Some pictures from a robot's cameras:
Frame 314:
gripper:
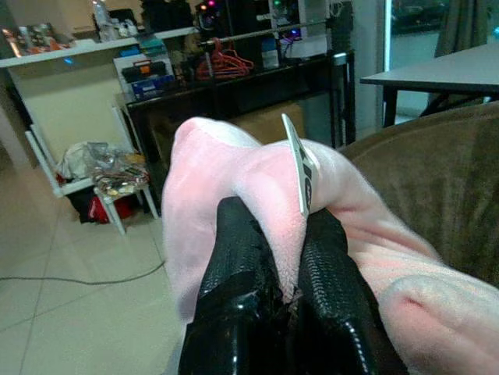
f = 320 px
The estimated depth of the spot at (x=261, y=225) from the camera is 0.071 m.
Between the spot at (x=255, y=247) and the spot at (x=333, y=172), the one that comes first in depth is the spot at (x=255, y=247).
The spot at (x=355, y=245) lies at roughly 0.114 m from the camera.
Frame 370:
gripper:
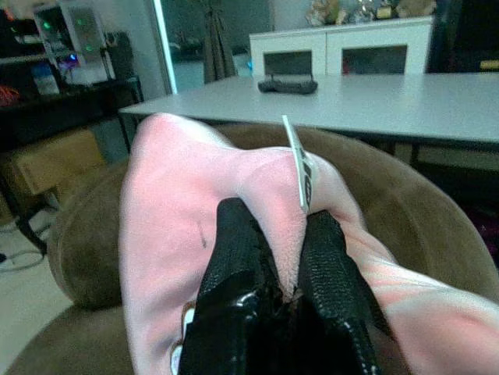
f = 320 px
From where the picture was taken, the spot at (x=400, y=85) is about 0.954 m away.
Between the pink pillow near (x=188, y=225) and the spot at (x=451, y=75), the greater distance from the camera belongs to the spot at (x=451, y=75).
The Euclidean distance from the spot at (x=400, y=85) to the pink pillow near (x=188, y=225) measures 1.009 m.
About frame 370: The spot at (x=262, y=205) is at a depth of 0.073 m.
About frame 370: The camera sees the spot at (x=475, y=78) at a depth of 0.932 m.
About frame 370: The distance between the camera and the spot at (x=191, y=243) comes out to 0.119 m.
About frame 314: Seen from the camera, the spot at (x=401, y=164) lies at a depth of 0.583 m.
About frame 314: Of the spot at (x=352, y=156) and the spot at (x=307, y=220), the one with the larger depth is the spot at (x=352, y=156).
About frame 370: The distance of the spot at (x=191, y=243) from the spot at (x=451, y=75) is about 1.176 m.
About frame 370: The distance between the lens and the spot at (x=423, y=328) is 0.065 m.
